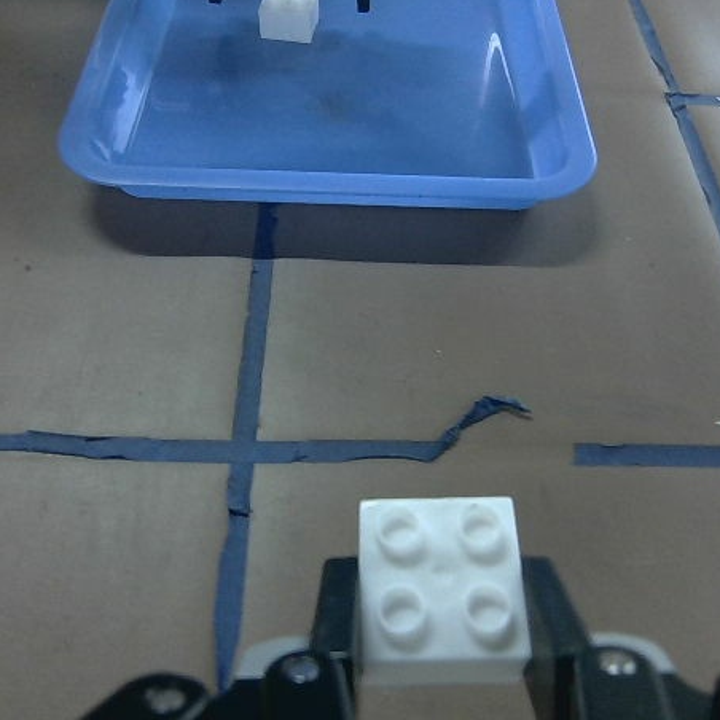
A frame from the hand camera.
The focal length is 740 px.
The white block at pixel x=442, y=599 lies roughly 0.021 m from the fingertips.
